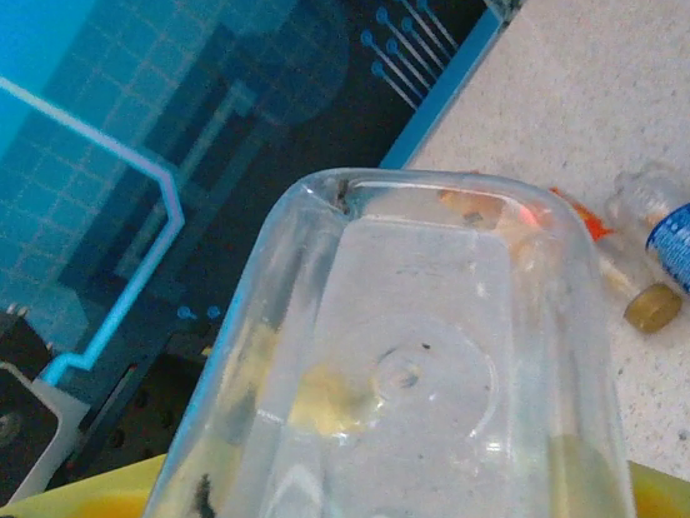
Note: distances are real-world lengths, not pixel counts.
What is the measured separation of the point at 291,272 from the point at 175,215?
2.017 feet

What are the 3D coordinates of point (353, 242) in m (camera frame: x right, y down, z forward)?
(0.002, -0.003, 0.089)

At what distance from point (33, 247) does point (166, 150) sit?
19.5 cm

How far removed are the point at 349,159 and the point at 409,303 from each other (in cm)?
68.4

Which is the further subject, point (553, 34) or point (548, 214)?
point (553, 34)

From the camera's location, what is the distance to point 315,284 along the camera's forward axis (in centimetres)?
8.4

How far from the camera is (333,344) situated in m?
0.077

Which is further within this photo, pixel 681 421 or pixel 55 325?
pixel 55 325

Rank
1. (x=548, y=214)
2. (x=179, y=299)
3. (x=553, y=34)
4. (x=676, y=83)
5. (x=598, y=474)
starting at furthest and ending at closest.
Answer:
(x=179, y=299), (x=553, y=34), (x=676, y=83), (x=548, y=214), (x=598, y=474)

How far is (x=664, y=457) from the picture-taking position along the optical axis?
346 mm

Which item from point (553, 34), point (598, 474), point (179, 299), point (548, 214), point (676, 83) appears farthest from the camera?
point (179, 299)

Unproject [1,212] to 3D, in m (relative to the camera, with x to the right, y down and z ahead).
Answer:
(-0.388, -0.053, 0.562)

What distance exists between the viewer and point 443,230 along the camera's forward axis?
0.090 metres

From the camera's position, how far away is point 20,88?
52.9 centimetres

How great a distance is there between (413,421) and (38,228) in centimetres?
64.0

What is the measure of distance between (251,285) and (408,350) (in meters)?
0.027

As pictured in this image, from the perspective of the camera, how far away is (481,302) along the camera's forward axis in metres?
0.080

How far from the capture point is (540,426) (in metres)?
0.065

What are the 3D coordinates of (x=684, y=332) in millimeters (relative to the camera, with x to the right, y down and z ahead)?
(269, 58, 374)

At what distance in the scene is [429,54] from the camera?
74.1cm

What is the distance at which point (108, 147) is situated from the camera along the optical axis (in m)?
0.589

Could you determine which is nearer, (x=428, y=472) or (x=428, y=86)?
(x=428, y=472)

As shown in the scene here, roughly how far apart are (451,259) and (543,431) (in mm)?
33
